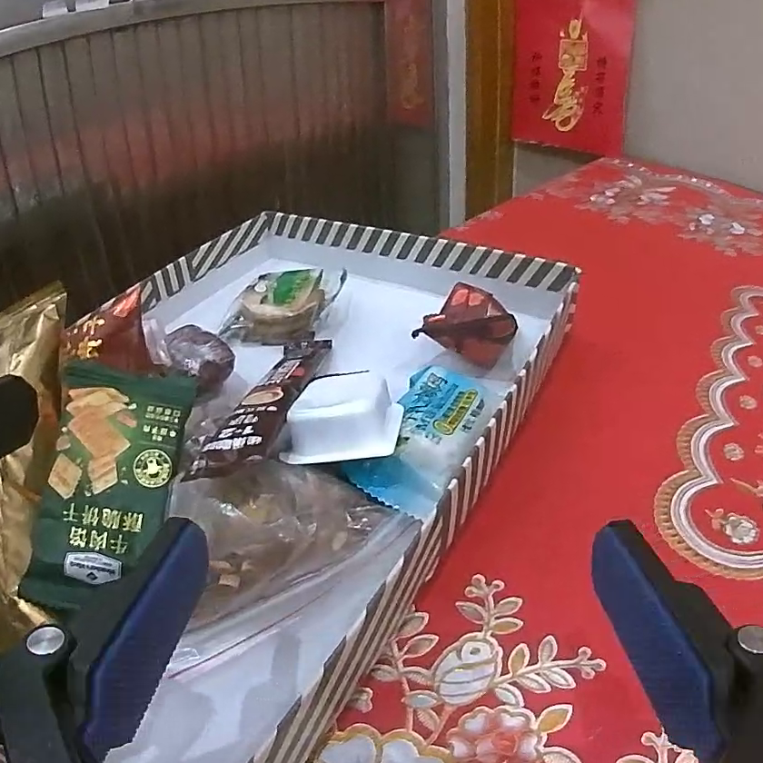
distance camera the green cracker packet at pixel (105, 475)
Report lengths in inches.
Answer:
Approx. 6.9 inches.
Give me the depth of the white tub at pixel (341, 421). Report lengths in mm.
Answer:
Approx. 188 millimeters.
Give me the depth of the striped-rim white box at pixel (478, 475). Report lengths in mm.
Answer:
Approx. 196 millimeters.
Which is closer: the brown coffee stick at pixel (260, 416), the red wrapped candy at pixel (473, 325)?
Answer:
The brown coffee stick.
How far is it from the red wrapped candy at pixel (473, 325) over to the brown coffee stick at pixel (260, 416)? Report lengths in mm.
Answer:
Approx. 109 millimeters.
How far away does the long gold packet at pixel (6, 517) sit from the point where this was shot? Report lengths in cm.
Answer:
Approx. 15.9 centimeters.
